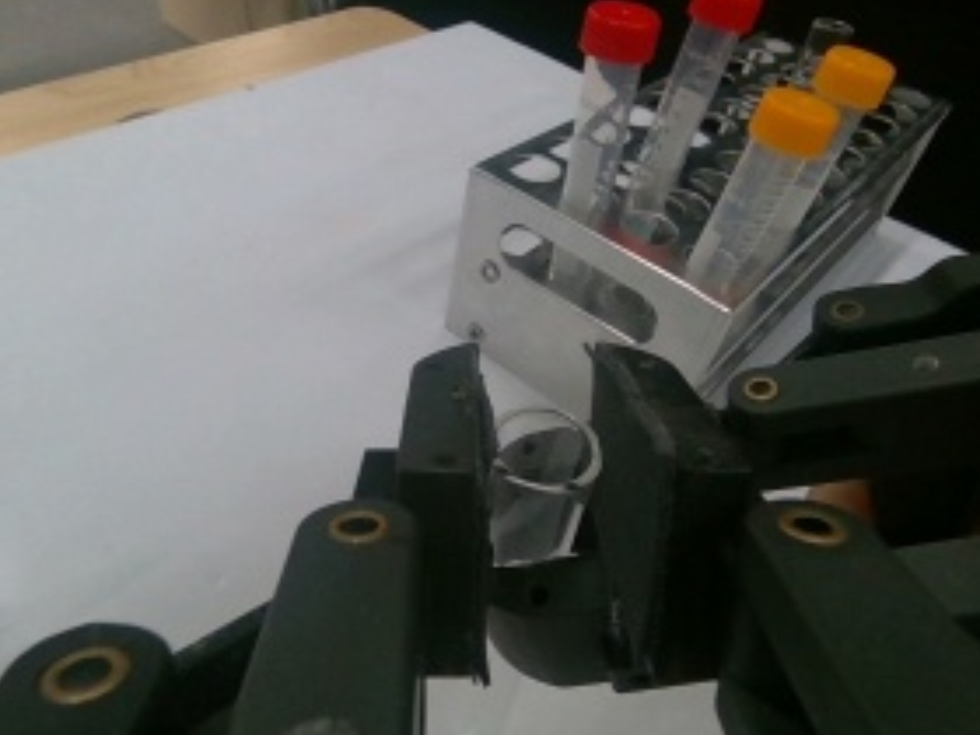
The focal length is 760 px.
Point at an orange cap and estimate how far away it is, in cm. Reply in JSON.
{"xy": [796, 120], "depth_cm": 19.7}
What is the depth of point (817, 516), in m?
0.072
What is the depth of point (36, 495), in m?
0.234
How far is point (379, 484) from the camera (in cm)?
8.9
